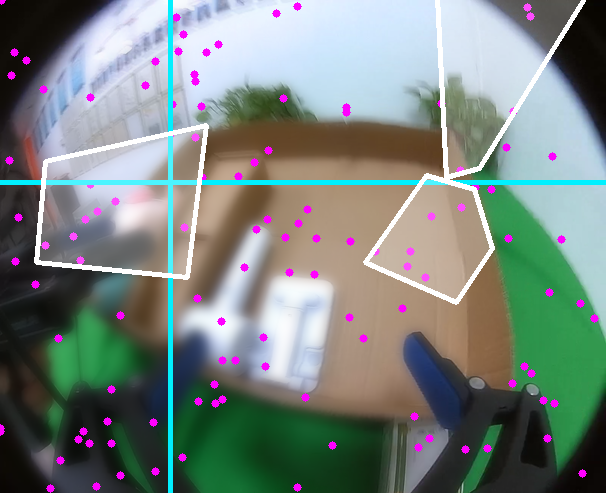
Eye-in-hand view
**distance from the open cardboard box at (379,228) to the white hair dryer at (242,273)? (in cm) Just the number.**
15.2

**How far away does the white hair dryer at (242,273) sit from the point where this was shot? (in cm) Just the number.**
20.4

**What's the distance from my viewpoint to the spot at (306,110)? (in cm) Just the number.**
98.5

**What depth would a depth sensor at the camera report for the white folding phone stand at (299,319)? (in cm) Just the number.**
17.8

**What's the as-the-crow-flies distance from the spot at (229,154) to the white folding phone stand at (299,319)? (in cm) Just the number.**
24.1

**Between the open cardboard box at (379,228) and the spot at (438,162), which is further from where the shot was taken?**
spot at (438,162)

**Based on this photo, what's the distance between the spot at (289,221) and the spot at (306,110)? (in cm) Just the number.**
100.7

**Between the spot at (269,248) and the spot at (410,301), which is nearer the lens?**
spot at (410,301)

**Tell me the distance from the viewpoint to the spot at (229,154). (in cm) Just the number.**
28.5

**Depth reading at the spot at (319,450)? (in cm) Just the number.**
13.3

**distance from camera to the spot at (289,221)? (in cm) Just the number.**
27.3

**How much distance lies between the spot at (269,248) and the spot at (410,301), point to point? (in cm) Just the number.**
15.5

